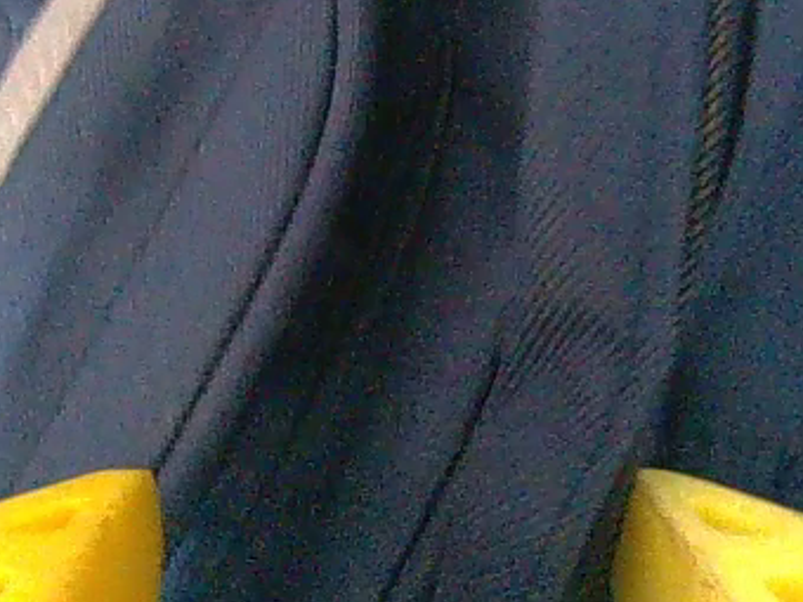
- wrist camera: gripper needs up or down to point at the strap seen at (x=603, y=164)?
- up
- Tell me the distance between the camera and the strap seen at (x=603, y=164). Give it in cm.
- approximately 8.6cm
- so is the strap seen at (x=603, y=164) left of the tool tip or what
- no
